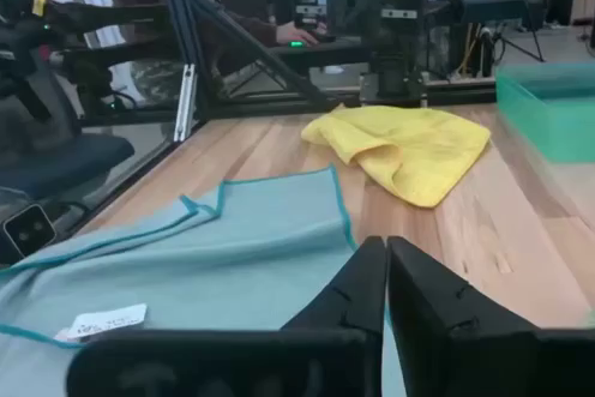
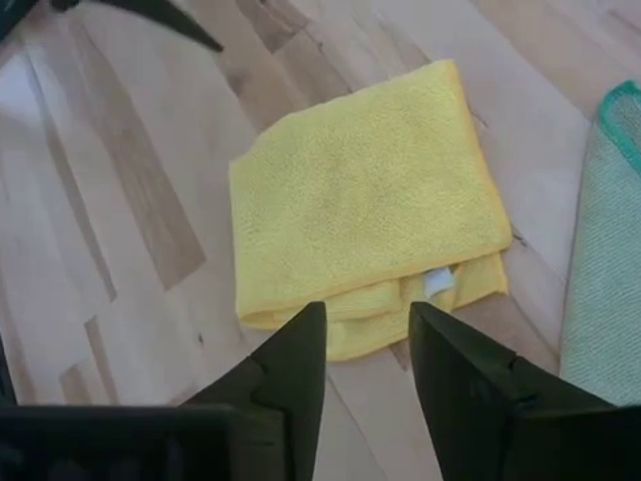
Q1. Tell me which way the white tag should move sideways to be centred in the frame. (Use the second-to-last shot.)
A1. Right

